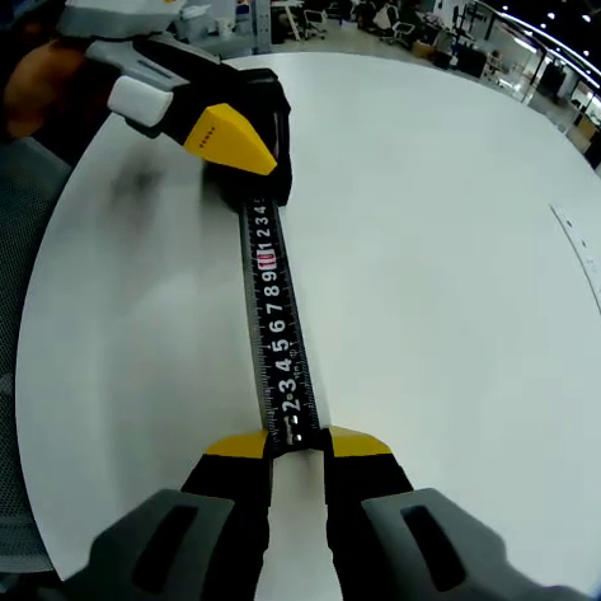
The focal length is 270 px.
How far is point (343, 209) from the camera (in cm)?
18.0
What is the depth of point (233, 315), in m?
0.151
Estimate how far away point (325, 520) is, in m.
0.107
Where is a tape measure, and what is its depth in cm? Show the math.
Pixel: (280, 353)
Edges: (250, 330), (299, 321)
Size in pixels = √((299 − 250)² + (330 − 321)²) = 50 px
Real size ≈ 2.4 cm
Depth = focal length × real size / size in pixels = 270 × 2.4 / 50 = 13.0 cm
